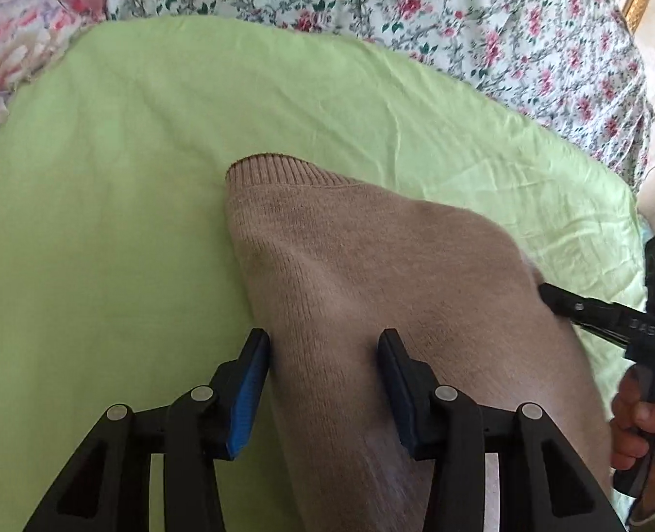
Query: What's the length of the vector from the spot at (380,484) to the spot at (473,174)?
Options: 15.6 centimetres | 30.8 centimetres
Result: 30.8 centimetres
Query: Let me know the depth of the spot at (347,108).
Options: 25.0 centimetres | 43.2 centimetres
Result: 25.0 centimetres
Query: Between the spot at (302,201) and the spot at (417,399), which is at greater depth?
Options: the spot at (302,201) | the spot at (417,399)
Result: the spot at (302,201)
Query: What is the Euclidean distance between the spot at (142,457) and the spot at (347,108)?
Options: 18.3 centimetres | 11.7 centimetres | 28.6 centimetres
Result: 28.6 centimetres
Query: Which of the spot at (380,484) and the spot at (201,174) is at the greater distance from the camera?
Options: the spot at (380,484) | the spot at (201,174)
Result: the spot at (201,174)
